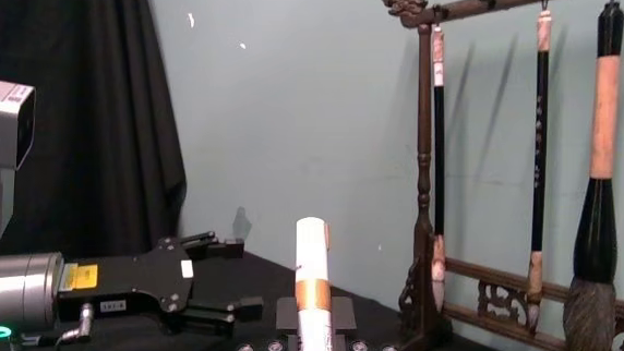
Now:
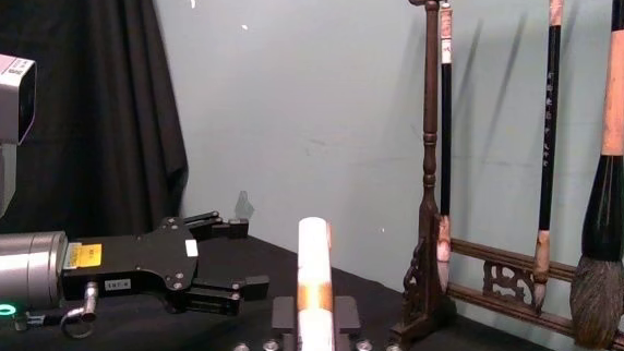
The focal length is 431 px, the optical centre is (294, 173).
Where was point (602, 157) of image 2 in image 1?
[591, 180]
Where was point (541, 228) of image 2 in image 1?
[534, 249]
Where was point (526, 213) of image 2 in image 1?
[519, 233]
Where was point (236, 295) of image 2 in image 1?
[230, 317]
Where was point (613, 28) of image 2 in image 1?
[599, 54]
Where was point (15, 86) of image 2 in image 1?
[14, 113]
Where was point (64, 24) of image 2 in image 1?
[65, 42]
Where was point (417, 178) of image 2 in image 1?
[412, 197]
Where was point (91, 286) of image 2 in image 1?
[86, 307]
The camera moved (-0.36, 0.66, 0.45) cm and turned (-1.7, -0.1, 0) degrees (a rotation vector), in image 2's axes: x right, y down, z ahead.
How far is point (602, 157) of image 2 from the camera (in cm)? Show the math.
Same point in image 1: (591, 180)
Lens distortion: small
Without the rotation = (591, 180) rotated by (1.7, 0.1, 0) degrees = (592, 167)
Disparity in x = 592 − 602 = -10 px
Pixels from centre = 592 − 294 = 298 px
Depth = (focal length × move right − pixels from centre × move ahead) / disparity = (431 × (-0.36) − 298 × 0.45) / (-10) = (-155.16 − 134.1) / (-10) = -289.26 / (-10) = 28.9 cm
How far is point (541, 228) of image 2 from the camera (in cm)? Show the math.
Same point in image 1: (534, 249)
Lens distortion: small
Without the rotation = (534, 249) rotated by (1.7, 0.1, 0) degrees = (534, 236)
Disparity in y = 236 − 228 = 8 px, too small to triangulate
Depth by eye ≈ 32.8 cm
